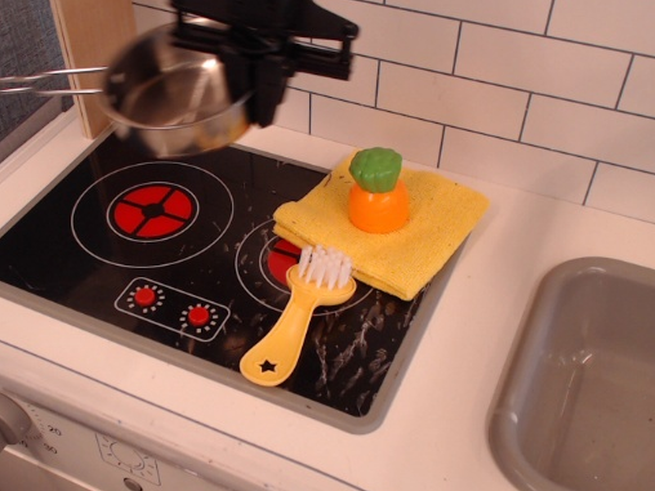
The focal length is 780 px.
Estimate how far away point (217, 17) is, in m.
0.412
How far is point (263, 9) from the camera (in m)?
0.398
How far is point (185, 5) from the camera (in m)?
0.416
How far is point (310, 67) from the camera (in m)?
0.426
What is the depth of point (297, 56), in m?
0.423
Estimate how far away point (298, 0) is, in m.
0.422
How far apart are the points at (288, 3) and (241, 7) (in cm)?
2.5
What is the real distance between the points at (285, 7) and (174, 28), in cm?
6.8
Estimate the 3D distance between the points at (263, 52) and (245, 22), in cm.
2.4
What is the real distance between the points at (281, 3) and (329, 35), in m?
0.030
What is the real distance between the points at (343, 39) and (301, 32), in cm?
2.2
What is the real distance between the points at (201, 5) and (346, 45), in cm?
8.0
